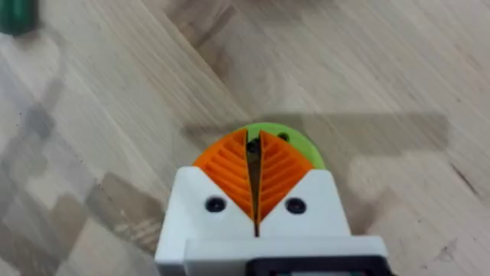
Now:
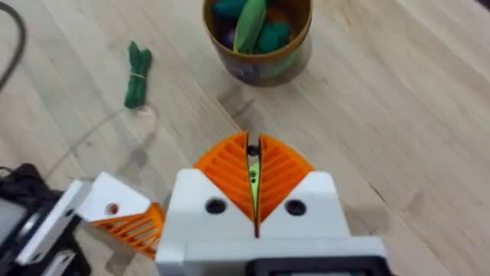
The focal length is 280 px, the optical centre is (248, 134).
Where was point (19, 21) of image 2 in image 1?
out of view
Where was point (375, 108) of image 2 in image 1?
[472, 16]
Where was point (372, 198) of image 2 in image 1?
[452, 190]
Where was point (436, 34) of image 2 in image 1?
out of view
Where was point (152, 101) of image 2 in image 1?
[52, 22]
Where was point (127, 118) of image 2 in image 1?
[12, 54]
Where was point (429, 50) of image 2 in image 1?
out of view
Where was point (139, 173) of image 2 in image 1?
[43, 149]
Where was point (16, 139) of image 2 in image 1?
out of view
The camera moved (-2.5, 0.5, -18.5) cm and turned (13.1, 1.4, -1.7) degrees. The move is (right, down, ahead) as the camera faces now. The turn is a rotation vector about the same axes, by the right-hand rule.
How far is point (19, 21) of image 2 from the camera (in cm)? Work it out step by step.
In image 1: out of view, so can't triangulate
Depth ≈ 50.2 cm
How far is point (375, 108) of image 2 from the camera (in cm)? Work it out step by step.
In image 1: (472, 16)
Lens distortion: small
Corrected for the turn = (472, 16) rotated by (-13.1, -1.4, 1.7) degrees = (450, 93)
Disparity in x = 450 − 375 = 75 px
Pixels from centre = 450 − 248 = 202 px
Depth = (focal length × move right − pixels from centre × move ahead) / disparity = (280 × (-2.5) − 202 × (-18.5)) / 75 = (-700 − (-3737)) / 75 = 3037 / 75 = 40.5 cm
